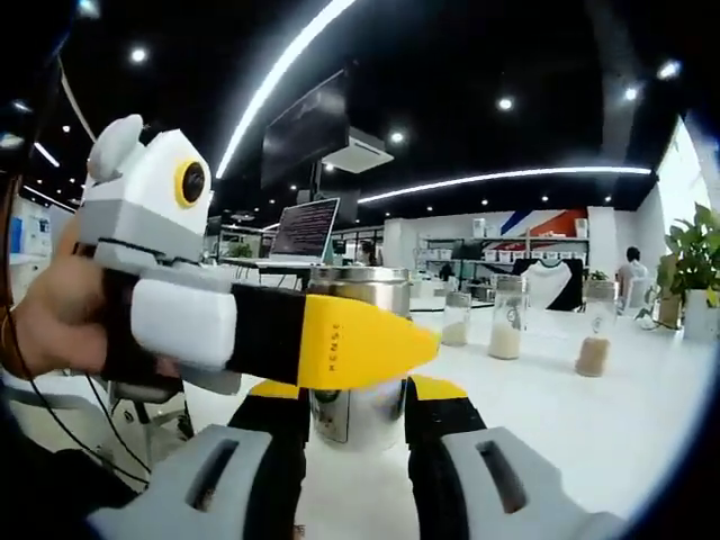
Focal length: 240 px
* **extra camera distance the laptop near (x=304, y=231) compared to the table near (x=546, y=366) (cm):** 64.5
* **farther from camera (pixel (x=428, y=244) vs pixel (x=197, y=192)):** pixel (x=428, y=244)
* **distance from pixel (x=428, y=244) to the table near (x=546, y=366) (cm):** 567.6
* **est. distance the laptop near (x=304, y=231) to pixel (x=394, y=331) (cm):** 85.4
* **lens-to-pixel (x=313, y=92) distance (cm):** 75.2
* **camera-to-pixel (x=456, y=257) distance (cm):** 379.1
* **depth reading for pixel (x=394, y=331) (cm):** 6.7
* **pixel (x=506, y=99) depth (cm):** 150.9
